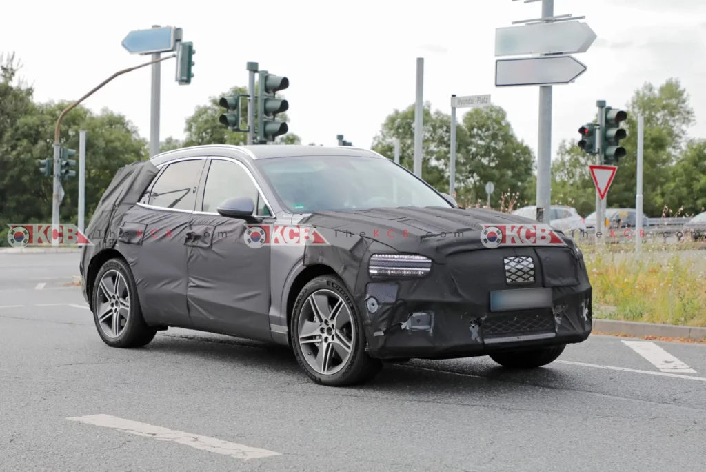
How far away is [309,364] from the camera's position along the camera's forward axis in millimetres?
7020

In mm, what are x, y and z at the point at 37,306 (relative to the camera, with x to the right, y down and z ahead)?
(-4531, 1015, 14320)

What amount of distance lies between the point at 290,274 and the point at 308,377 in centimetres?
79

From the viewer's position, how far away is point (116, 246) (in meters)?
8.98

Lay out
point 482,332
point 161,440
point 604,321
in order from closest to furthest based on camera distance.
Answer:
point 161,440
point 482,332
point 604,321

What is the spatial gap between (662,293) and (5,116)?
67807 millimetres

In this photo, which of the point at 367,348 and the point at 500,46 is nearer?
the point at 367,348

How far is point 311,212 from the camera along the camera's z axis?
7.32 m

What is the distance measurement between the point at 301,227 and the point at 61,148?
114 feet

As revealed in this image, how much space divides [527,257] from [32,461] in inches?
136

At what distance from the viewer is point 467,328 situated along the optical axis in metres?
6.47

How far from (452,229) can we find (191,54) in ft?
48.2

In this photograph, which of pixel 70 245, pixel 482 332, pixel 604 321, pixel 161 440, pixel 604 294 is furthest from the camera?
pixel 70 245

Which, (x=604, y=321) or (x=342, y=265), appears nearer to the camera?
(x=342, y=265)

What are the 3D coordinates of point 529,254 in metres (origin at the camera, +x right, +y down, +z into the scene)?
(1.20, 0.12, 6.75)

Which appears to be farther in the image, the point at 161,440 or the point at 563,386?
the point at 563,386

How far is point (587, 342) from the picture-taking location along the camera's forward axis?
394 inches

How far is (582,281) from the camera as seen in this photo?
7066 mm

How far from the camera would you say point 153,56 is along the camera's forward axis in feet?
71.1

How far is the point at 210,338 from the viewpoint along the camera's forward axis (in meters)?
10.0

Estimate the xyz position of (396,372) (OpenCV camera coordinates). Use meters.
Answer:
(0.33, 1.04, 7.60)

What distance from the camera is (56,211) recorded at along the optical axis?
40750 millimetres

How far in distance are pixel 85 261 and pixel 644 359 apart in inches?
205
